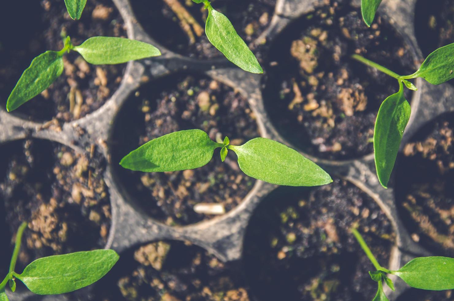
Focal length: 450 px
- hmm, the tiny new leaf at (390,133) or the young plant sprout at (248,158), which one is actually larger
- the young plant sprout
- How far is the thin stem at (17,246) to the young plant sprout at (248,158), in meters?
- approx. 0.077 m
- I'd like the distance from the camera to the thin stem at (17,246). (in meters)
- approx. 0.135 m
